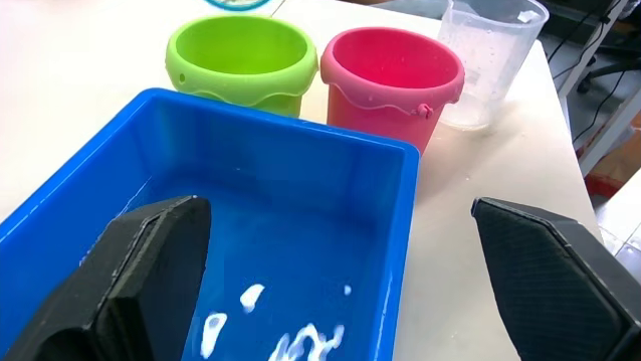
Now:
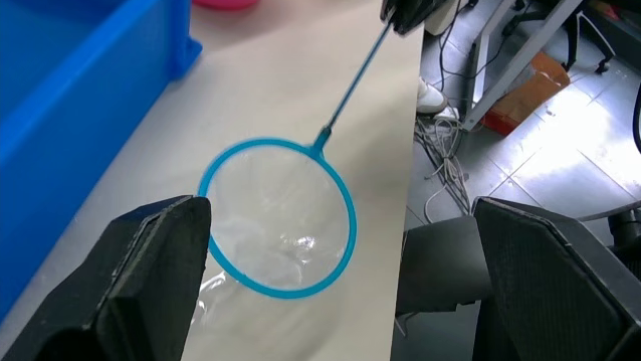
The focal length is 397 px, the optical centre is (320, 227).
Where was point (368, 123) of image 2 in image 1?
hidden
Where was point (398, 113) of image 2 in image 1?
hidden
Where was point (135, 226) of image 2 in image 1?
on the gripper
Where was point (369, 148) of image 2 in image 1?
hidden
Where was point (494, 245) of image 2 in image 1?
on the gripper
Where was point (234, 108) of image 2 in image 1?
hidden
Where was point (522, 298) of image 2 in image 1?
on the gripper
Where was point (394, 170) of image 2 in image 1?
hidden
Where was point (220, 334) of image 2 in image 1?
out of view
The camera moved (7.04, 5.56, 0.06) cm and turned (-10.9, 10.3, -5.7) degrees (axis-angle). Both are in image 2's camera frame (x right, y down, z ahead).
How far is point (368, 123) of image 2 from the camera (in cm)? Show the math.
Match in image 1: hidden, so can't triangulate
Depth ≈ 32.8 cm
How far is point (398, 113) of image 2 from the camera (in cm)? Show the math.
Match in image 1: hidden, so can't triangulate
Depth ≈ 34.6 cm
